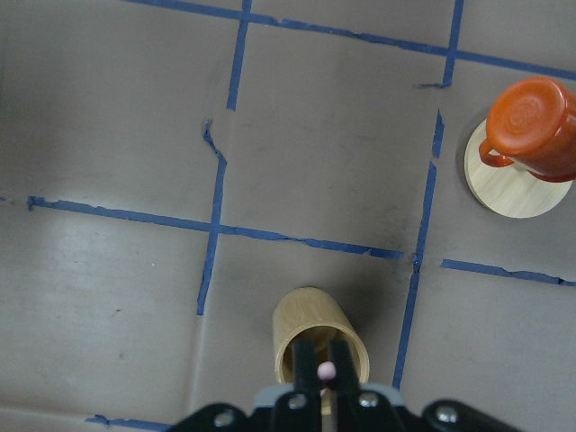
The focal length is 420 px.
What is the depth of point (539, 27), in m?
0.47
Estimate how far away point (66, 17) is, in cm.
45.0
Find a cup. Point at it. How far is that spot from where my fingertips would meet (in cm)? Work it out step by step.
Where the fingertips would meet: at (321, 369), depth ≈ 16.0 cm
Cup: at (531, 123), depth ≈ 32.1 cm
Forward = object depth - fingertip depth = 32.1 - 16.0 = 16.1 cm
Right of the fingertips ≈ 17.3 cm
Down from the fingertips ≈ -12.9 cm
Total distance = √(forward² + right² + down²) = √(16.1² + 17.3² + (-12.9)²) = 26.9 cm
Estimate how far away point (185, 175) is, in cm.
46.4
